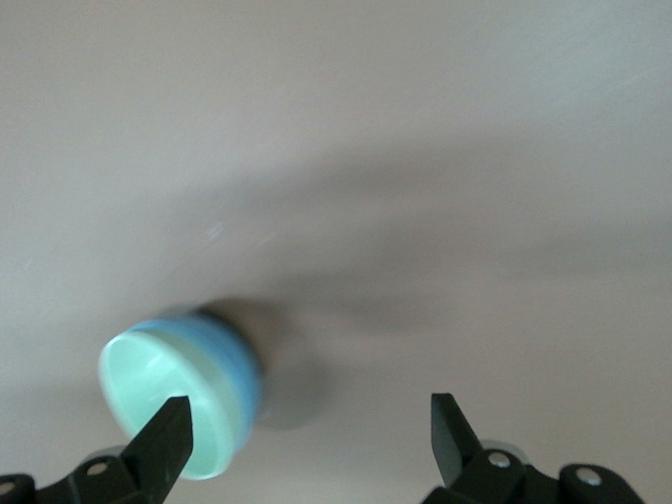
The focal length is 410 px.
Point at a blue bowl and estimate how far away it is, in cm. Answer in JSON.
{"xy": [240, 368], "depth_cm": 32.0}
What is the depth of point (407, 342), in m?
0.303
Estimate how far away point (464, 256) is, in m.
0.269
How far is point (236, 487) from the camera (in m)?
0.423
